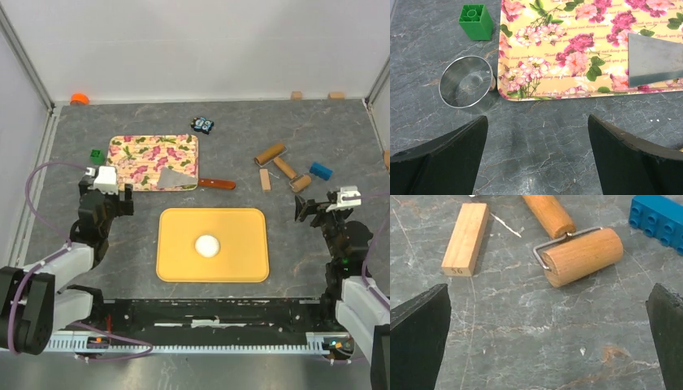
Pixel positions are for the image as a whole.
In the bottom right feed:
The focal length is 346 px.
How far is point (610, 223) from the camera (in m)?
0.321
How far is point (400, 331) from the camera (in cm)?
9.9
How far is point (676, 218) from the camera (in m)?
0.279
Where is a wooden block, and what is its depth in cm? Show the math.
Pixel: (466, 238)
Edge pixels: (451, 235), (480, 243)
Span in the image = √((480 - 451)² + (243 - 235)²) = 30 px
True span ≈ 2.8 cm
Distance from the camera = focal length × true span / span in the image = 346 × 2.8 / 30 = 32.3 cm
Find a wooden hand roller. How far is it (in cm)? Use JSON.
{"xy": [544, 203], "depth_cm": 30.3}
